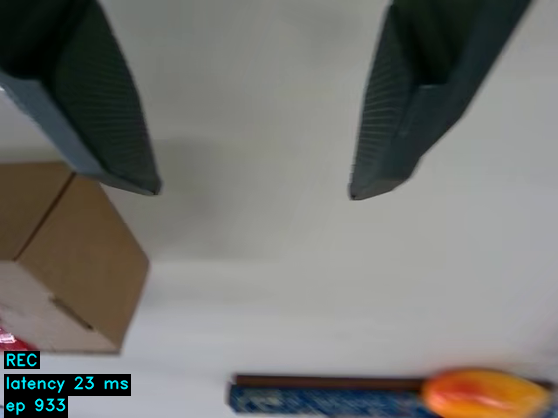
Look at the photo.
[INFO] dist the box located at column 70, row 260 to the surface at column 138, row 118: 10.8 centimetres
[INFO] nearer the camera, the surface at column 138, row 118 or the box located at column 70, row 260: the surface at column 138, row 118
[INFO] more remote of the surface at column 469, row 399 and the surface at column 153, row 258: the surface at column 469, row 399
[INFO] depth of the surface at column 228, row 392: 41.6 centimetres
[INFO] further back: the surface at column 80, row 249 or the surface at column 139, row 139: the surface at column 80, row 249
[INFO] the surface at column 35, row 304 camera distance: 15.8 centimetres
